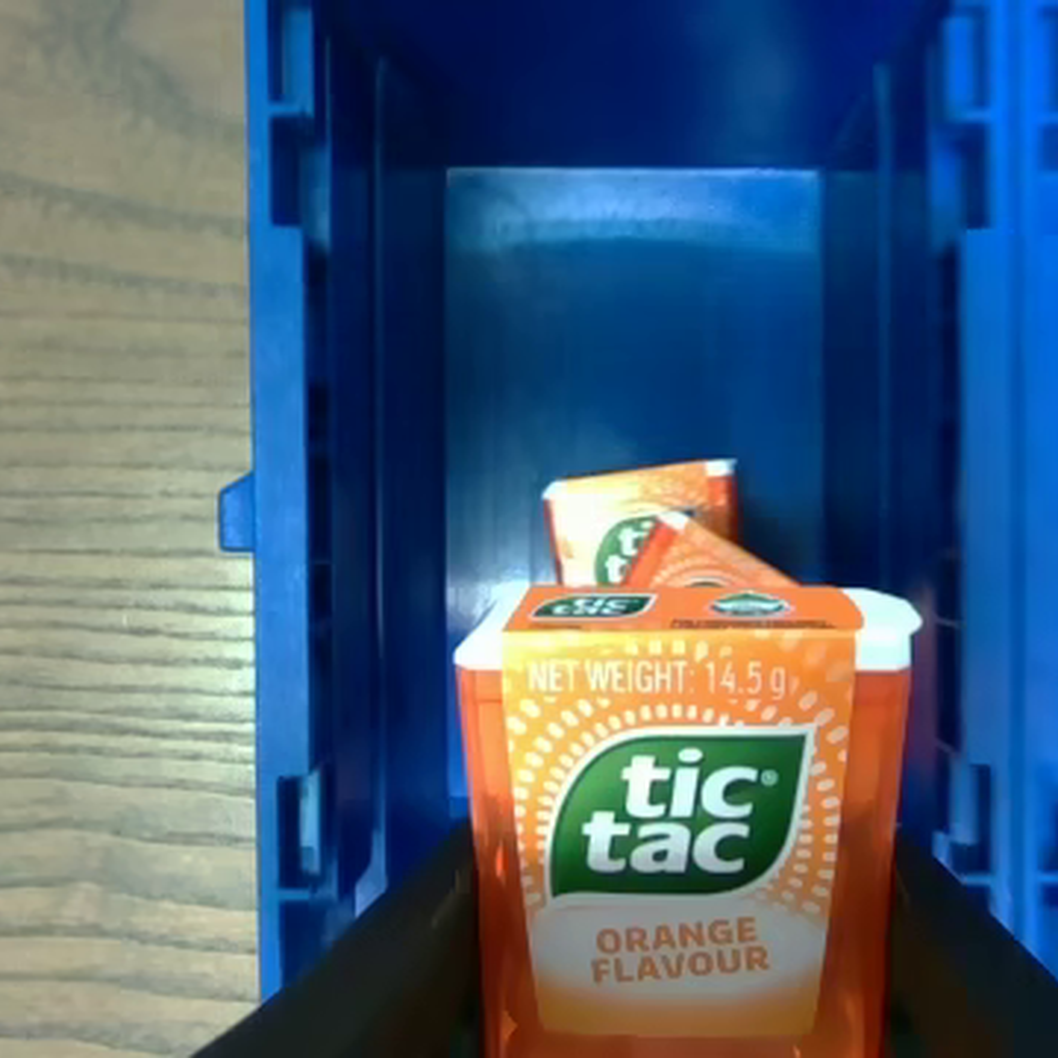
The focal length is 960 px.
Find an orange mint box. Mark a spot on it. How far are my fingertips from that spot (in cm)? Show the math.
Where the fingertips would meet: pixel (666, 884), depth ≈ 9.6 cm
Orange mint box: pixel (680, 709), depth ≈ 7.7 cm
Ahead = object depth - fingertip depth = 7.7 - 9.6 = -1.9 cm
Right of the fingertips ≈ 0.1 cm
Down from the fingertips ≈ -2.1 cm
Distance = √(ahead² + right² + down²) = √((-1.9)² + 0.1² + (-2.1)²) = 2.8 cm
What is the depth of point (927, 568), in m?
0.138
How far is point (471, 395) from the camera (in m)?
0.203
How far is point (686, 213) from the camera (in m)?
0.205
